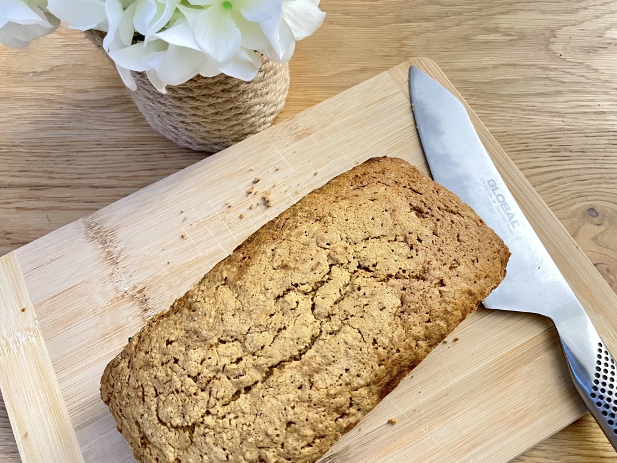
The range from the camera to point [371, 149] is 22.1 inches.
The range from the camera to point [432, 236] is 18.4 inches.
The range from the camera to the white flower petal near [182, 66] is 17.4 inches.
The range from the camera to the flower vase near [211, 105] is 20.2 inches.
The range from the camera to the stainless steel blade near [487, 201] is 20.7 inches.
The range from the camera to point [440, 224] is 18.6 inches.
